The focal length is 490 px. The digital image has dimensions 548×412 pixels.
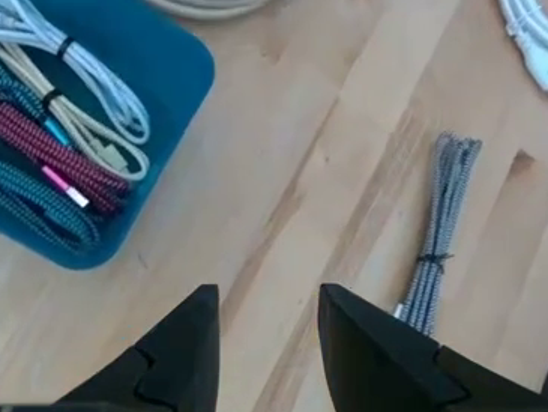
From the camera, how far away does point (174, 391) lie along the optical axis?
6.0 centimetres

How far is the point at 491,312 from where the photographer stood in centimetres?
35.2

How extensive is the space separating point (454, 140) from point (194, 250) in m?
0.197

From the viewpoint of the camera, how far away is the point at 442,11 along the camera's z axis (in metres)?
0.377

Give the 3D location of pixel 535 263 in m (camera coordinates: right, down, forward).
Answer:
(0.188, 0.042, 0.372)

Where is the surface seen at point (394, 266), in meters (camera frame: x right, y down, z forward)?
(0.078, 0.040, 0.331)

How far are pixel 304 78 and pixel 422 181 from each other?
10.8 cm

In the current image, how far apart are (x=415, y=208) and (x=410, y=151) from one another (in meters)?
0.040

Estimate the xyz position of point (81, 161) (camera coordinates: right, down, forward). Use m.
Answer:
(-0.099, -0.023, 0.241)

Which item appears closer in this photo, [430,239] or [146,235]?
[146,235]

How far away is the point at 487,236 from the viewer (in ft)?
1.182

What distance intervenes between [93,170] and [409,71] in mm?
234

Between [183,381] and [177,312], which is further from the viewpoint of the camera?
[177,312]

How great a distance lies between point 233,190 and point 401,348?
231 mm

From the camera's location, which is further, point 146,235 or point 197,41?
point 146,235

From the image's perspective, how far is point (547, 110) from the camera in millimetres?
397

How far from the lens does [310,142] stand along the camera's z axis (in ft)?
1.062

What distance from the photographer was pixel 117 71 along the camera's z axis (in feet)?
0.896

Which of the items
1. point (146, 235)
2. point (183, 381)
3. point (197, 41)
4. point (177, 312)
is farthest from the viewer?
point (146, 235)

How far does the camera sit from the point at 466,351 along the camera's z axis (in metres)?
0.341

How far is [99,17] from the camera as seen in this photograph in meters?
0.244

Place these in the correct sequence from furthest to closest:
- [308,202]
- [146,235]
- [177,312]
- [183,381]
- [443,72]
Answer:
[443,72], [308,202], [146,235], [177,312], [183,381]

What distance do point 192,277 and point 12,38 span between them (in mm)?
163
